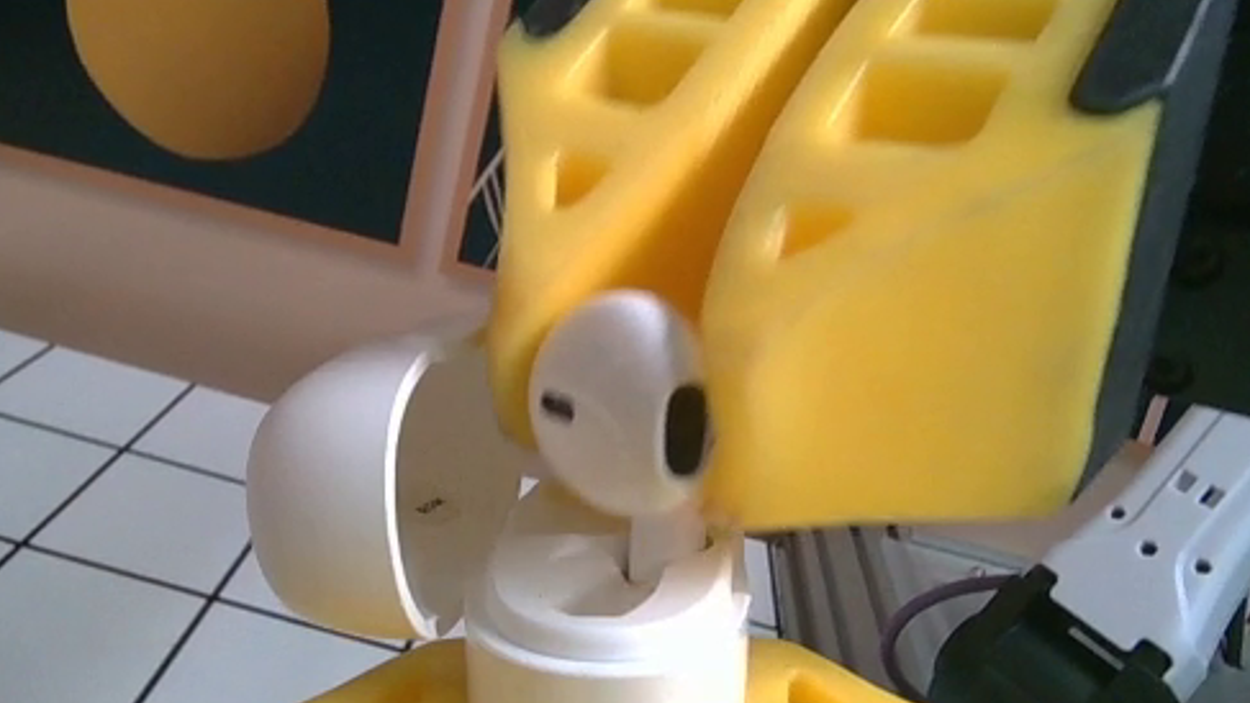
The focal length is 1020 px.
Which way along the image's horizontal axis does the white earbud need to go to meet the lid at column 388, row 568? Select left or right.
1: left
2: right
-> 1
Is the measured width of the white earbud above 0.95 in?
1: Yes
2: No
-> 2
On screen, relative to the lid, is the white earbud up or down?
1: down
2: up
-> 2
